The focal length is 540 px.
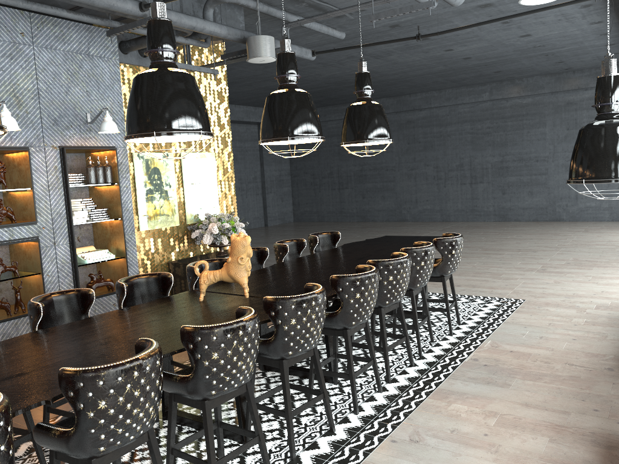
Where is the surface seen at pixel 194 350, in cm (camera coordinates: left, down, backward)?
(61, 66, -287)

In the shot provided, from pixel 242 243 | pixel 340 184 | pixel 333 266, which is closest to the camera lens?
pixel 242 243

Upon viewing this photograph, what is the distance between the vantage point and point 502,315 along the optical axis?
6576 mm

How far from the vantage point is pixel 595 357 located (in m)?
5.02

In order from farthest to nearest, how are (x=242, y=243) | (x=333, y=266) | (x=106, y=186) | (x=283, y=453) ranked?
(x=106, y=186) → (x=333, y=266) → (x=242, y=243) → (x=283, y=453)

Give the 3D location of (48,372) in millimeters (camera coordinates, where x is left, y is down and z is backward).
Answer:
(1366, 762, -2800)

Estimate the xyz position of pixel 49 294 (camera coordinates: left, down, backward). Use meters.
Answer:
(1.95, 0.51, -4.02)

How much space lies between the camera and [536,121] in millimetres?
16100

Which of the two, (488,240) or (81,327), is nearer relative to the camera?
(81,327)

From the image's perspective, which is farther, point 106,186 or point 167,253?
point 167,253

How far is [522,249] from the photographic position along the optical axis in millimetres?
11359

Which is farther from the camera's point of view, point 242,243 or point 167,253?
point 167,253

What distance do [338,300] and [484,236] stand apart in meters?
10.2

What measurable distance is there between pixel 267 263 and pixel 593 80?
10665 millimetres

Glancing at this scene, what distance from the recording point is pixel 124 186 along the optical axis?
22.6 feet

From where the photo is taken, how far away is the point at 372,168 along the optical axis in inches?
762

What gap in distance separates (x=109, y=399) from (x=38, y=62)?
493 centimetres

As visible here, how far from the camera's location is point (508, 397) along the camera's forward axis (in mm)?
4270

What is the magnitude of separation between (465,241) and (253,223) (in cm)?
891

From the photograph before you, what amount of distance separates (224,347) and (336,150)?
17.6m

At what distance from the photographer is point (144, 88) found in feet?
11.5

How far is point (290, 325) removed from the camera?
344 centimetres

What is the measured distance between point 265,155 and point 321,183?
2415mm
